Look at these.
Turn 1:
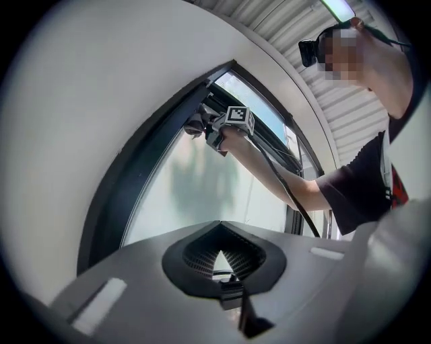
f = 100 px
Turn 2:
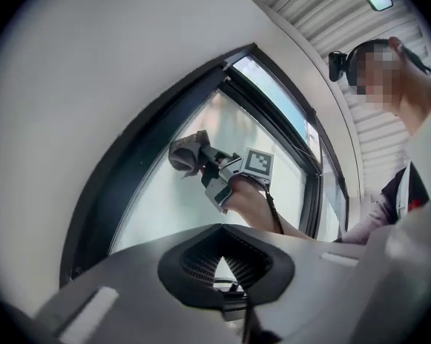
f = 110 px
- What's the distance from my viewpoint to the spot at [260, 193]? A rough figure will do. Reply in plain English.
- Estimated at 23 cm.
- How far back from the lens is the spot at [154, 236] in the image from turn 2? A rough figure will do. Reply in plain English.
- Close to 27 cm.
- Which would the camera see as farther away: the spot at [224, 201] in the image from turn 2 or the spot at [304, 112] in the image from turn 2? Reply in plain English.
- It would be the spot at [304, 112] in the image from turn 2.
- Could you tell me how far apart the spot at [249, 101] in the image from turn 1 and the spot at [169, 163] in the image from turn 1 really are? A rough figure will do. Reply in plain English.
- roughly 87 cm
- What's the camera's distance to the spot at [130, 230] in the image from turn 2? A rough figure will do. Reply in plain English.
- The spot at [130, 230] in the image from turn 2 sits about 24 cm away.
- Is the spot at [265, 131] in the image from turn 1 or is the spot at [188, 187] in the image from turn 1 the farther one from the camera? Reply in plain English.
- It would be the spot at [265, 131] in the image from turn 1.
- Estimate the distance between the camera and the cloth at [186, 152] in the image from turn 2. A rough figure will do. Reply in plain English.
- Close to 26 cm.
